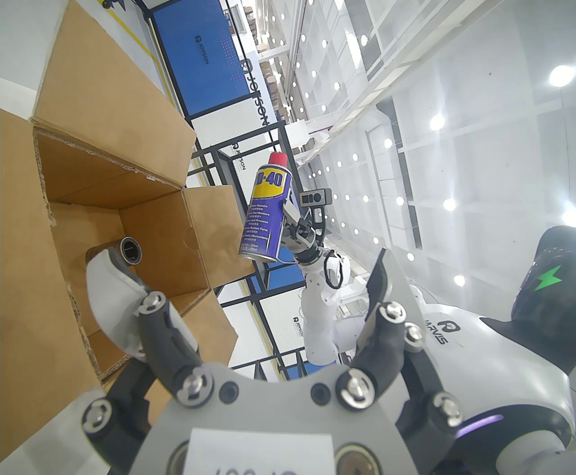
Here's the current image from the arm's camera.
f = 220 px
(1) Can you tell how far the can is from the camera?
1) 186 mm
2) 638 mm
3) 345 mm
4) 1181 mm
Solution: 3
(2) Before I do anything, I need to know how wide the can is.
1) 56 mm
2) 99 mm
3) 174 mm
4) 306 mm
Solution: 1
